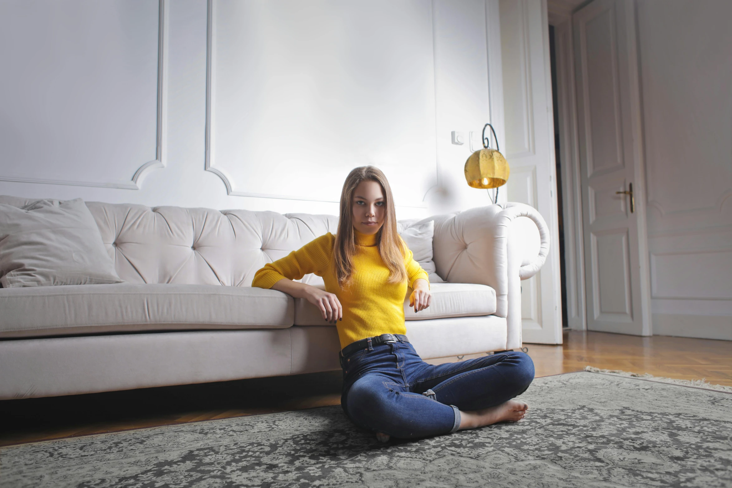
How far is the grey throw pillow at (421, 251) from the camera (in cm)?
208.6
